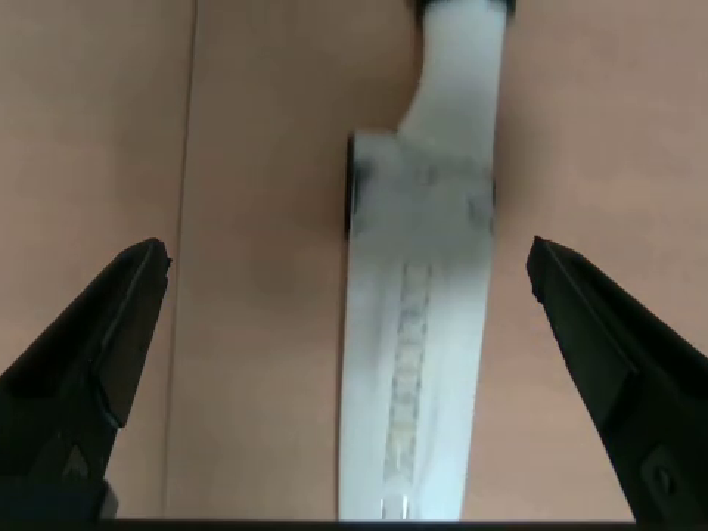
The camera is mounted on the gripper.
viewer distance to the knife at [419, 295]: 0.155 meters
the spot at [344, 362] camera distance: 0.155 meters
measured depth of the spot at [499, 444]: 0.172 meters
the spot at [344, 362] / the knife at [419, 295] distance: 0.032 meters
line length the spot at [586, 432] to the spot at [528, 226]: 0.076 meters
